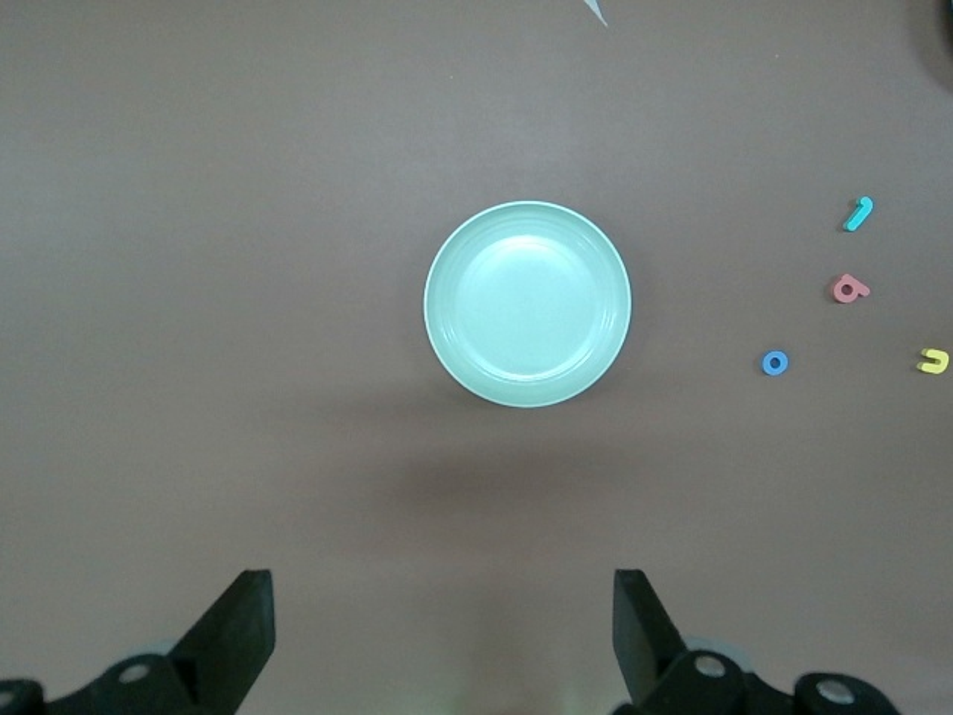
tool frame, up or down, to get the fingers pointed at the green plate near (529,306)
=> up
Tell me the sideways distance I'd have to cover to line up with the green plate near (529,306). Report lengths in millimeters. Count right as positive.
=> 57
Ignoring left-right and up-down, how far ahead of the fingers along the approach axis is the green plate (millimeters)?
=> 415
